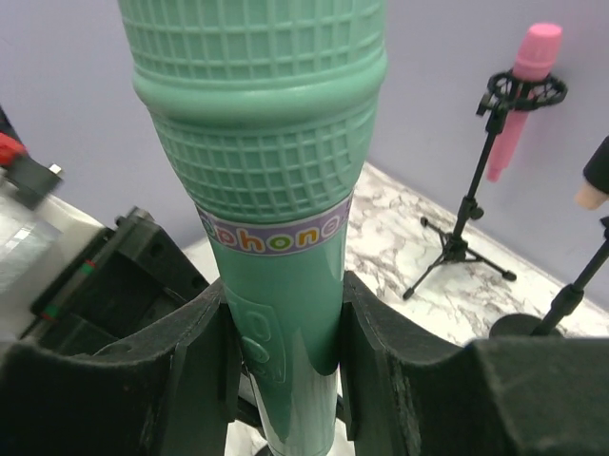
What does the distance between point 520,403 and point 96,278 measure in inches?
7.07

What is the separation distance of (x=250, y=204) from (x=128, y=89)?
56.8 cm

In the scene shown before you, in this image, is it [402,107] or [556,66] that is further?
[402,107]

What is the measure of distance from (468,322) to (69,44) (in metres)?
0.686

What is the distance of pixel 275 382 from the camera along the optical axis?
114 mm

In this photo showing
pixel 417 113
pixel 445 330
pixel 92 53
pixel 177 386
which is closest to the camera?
pixel 177 386

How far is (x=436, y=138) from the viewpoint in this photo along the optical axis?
0.716m

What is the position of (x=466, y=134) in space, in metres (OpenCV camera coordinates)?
(0.283, -0.170, 0.660)

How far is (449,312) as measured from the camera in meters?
0.604

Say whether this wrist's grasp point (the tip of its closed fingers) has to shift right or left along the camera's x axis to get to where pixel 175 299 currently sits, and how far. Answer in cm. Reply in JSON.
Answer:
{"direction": "left", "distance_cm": 6.4}

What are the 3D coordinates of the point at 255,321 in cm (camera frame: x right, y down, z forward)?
(-1.3, 2.4, 9.7)

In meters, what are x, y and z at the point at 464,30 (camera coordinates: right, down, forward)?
(0.245, -0.310, 0.574)

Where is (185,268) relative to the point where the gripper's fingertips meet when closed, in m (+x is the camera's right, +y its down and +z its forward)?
(-0.058, 0.001, 0.048)

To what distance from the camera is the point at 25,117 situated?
477 mm

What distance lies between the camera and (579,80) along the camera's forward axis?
48.6cm

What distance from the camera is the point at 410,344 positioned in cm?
7.5

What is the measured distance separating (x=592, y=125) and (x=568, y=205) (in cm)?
13.0

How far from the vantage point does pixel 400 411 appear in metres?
0.055

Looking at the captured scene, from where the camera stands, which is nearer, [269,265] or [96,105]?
[269,265]

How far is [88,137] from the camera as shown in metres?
0.539

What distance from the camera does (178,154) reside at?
0.217 feet

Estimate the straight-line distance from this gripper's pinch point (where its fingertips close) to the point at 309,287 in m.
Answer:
0.061

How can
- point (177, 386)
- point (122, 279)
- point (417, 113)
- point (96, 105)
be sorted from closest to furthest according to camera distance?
point (177, 386)
point (122, 279)
point (96, 105)
point (417, 113)

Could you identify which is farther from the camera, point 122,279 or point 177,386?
point 122,279

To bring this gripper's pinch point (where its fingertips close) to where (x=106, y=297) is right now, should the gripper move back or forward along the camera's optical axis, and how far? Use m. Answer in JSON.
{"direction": "forward", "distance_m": 0.025}

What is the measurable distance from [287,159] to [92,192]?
0.623 meters

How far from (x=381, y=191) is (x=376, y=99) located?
0.771m
